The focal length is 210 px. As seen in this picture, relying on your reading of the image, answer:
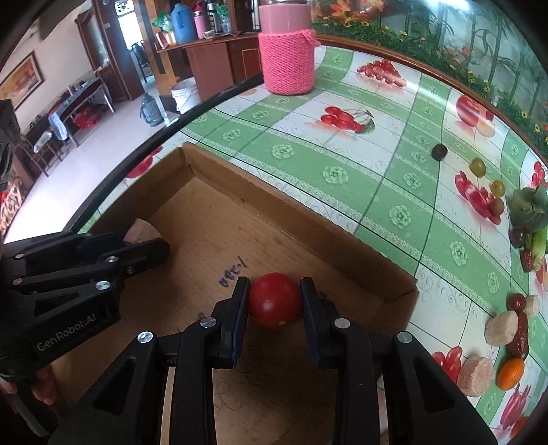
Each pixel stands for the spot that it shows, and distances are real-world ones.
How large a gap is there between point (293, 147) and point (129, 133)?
235.2cm

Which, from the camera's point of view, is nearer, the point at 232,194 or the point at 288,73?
the point at 232,194

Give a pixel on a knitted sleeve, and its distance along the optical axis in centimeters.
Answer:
(289,58), 20.7 centimeters

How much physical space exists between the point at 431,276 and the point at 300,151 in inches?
6.37

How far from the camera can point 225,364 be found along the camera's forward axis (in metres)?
0.061

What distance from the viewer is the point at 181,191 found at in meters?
0.179

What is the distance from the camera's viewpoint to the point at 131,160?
0.204m

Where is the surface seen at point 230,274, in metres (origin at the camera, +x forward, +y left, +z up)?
(0.134, 0.027, -0.030)

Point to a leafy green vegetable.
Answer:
[527,209]

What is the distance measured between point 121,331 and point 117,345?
1.3 cm

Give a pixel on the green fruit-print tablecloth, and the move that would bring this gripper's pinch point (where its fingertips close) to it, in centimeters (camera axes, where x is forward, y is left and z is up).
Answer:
(343, 144), offset (6.8, -7.2, 12.4)

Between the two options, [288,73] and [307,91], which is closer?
[288,73]

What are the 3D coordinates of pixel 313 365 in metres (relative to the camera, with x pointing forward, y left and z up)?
(0.103, -0.024, -0.080)

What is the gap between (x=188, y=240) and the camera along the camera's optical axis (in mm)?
150

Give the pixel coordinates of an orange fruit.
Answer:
[511,373]

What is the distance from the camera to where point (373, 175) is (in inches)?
6.83

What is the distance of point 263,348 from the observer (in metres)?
0.110

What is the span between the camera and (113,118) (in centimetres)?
208.2

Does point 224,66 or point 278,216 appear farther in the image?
point 224,66

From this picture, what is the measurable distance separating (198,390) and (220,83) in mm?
1503

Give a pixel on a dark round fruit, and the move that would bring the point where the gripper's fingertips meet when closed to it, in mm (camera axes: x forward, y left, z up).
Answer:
(439, 151), offset (46, -194, 126)

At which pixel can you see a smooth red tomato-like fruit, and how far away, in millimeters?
(275,300), 97 millimeters

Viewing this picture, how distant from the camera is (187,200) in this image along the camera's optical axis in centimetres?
17.1
